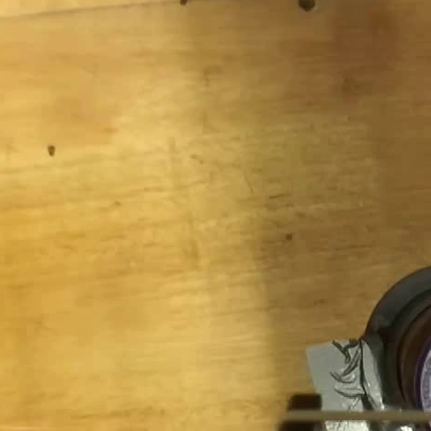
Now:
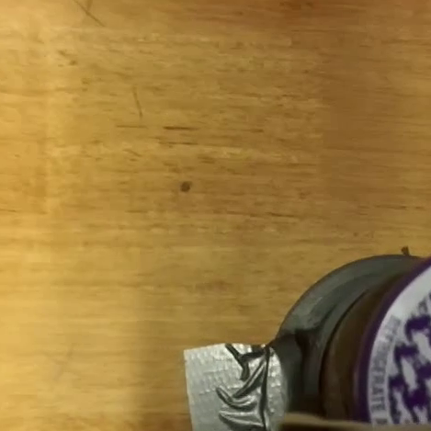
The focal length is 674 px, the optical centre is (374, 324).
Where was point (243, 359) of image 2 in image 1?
[345, 350]
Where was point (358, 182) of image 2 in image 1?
[409, 213]
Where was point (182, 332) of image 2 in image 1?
[301, 337]
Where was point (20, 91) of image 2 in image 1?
[171, 187]
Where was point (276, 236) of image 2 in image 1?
[355, 262]
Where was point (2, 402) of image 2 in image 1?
[196, 397]
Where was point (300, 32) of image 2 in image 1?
[352, 109]
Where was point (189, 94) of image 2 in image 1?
[282, 169]
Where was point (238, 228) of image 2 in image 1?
[329, 260]
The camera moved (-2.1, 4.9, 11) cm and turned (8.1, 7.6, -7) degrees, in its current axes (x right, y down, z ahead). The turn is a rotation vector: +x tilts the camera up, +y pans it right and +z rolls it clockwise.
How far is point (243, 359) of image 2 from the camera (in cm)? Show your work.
Match in image 1: (345, 350)
Lens distortion: small
Without the rotation = (345, 350) rotated by (-8.1, -7.6, 7) degrees = (244, 438)
Parallax in y = 438 − 359 = 79 px
Pixels from centre = 438 − 324 = 114 px
Depth = (focal length × move down − pixels from centre × move ahead) / parallax = (674 × 4.9 − 114 × 11) / 79 = (3302.6 − 1254) / 79 = 2048.6 / 79 = 25.9 cm
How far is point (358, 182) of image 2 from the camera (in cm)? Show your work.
Match in image 1: (409, 213)
Lens distortion: small
Without the rotation = (409, 213) rotated by (-8.1, -7.6, 7) degrees = (327, 309)
Parallax in y = 309 − 182 = 127 px
Pixels from centre = 309 − 324 = -15 px
Depth = (focal length × move down − pixels from centre × move ahead) / parallax = (674 × 4.9 − (-15) × 11) / 127 = (3302.6 − (-165)) / 127 = 3467.6 / 127 = 27.3 cm
